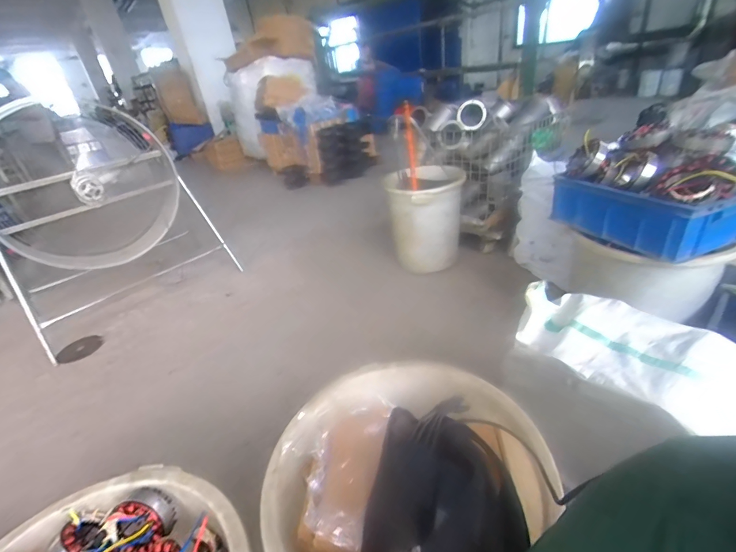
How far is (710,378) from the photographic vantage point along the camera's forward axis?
0.587 metres

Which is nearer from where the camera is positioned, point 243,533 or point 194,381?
point 243,533

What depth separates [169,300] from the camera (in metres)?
1.912

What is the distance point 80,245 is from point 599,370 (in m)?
2.233

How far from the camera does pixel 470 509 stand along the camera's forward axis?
1.424ft

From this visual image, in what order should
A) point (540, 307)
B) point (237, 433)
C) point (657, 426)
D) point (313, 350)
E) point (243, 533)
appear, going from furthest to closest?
point (313, 350) > point (237, 433) > point (540, 307) > point (657, 426) > point (243, 533)

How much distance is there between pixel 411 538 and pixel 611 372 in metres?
0.455

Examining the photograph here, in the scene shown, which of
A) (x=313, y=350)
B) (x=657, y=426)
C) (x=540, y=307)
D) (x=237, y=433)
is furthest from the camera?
(x=313, y=350)

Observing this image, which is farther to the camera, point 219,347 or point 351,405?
point 219,347

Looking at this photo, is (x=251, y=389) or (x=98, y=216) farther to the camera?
(x=98, y=216)

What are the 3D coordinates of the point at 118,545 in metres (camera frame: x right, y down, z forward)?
(-0.361, 0.390, 0.519)

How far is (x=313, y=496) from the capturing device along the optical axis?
0.506 metres

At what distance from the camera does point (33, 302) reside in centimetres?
197.2

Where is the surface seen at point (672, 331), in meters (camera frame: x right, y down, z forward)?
(0.591, 0.108, 0.698)

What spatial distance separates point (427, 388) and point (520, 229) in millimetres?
1275

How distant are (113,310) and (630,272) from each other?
7.222 feet

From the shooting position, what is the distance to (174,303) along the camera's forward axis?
1.871 m

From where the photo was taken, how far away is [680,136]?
855 millimetres

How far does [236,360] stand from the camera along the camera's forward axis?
5.160ft

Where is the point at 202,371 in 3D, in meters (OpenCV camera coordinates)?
(-0.715, 0.411, 1.547)

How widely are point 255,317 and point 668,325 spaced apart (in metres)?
1.605

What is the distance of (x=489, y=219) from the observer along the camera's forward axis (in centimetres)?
177.0

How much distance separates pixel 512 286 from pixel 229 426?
129.1 centimetres
